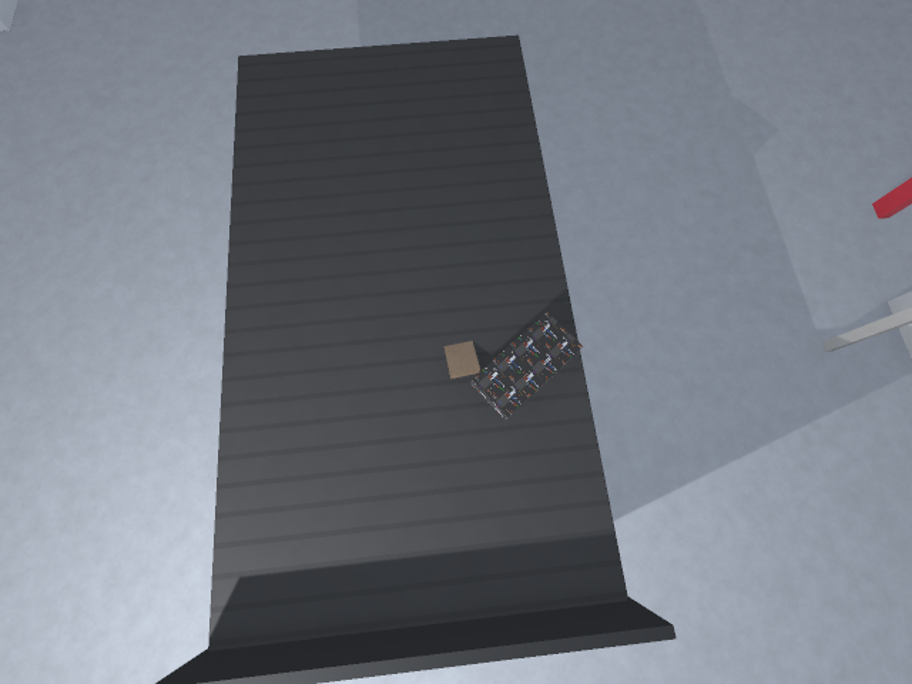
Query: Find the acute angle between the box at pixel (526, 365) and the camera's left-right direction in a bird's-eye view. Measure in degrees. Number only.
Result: 42
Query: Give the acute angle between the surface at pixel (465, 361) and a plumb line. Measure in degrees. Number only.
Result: 70
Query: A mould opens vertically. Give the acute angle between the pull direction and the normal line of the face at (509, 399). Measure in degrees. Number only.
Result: 0
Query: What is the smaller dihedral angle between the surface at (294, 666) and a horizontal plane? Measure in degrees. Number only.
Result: 89
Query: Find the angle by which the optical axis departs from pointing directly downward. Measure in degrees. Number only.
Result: 18
